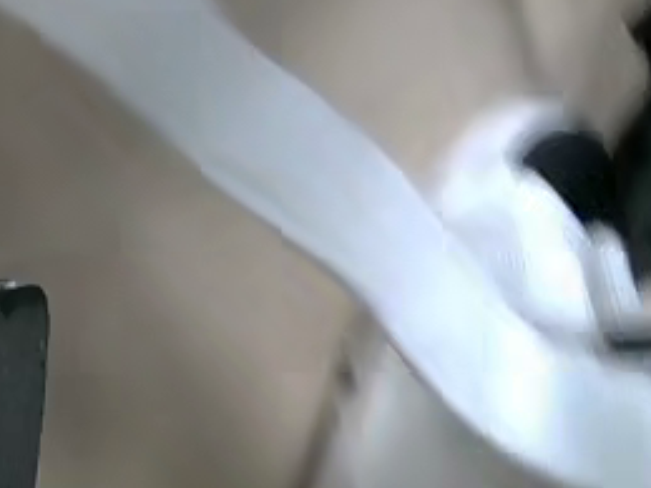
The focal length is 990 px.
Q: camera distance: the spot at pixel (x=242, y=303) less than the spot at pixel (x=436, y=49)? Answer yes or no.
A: Yes
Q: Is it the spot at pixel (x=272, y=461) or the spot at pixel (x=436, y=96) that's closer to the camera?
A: spot at pixel (x=272, y=461)
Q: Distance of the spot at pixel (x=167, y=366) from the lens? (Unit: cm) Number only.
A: 15.6
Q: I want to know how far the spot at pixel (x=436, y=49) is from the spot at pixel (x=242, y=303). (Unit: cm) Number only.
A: 9.9
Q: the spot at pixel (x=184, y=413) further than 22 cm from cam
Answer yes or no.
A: No
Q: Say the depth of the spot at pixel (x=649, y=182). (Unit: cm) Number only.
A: 21.7
